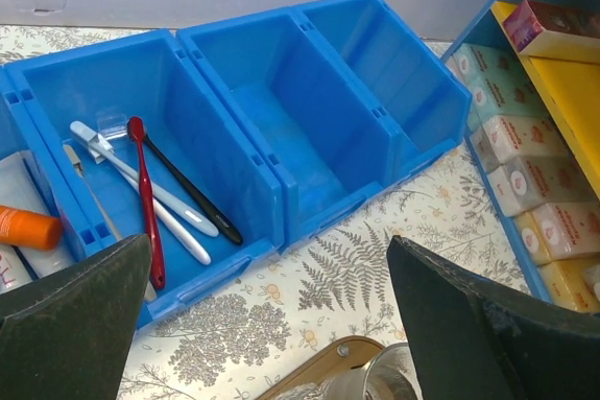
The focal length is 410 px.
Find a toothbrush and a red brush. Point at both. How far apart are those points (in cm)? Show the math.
Toothbrush: pixel (146, 183), depth ≈ 41.3 cm
Red brush: pixel (146, 216), depth ≈ 40.3 cm
Offset across the image ≈ 3.3 cm
Depth offset = 41.3 - 40.3 = 1.0 cm
Distance = √(offset across the image² + depth offset²) = √(3.3² + 1.0²) = 3.4 cm
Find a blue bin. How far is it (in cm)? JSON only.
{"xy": [261, 141], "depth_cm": 37.4}
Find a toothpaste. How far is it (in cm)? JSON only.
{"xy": [5, 258], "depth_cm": 33.7}
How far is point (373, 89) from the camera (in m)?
0.613
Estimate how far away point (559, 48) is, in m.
0.528
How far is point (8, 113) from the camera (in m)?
0.324
